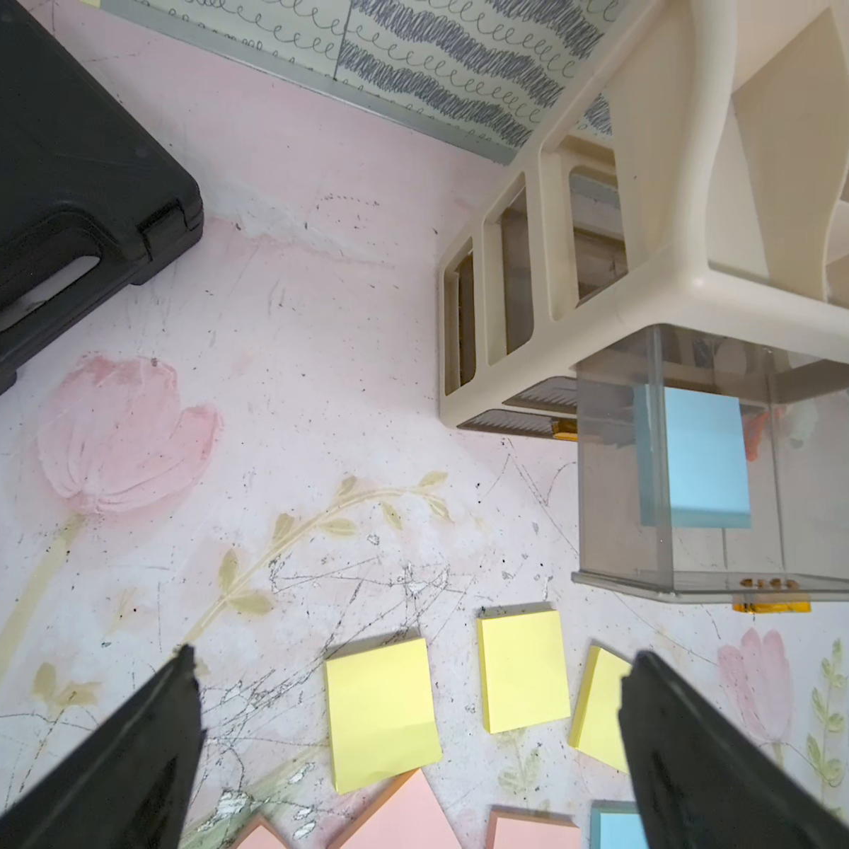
the yellow sticky note at pixel (382, 720) width (real): 76 millimeters.
the yellow paper scrap at pixel (594, 735) vs the yellow sticky note at pixel (382, 720) closest: The yellow sticky note.
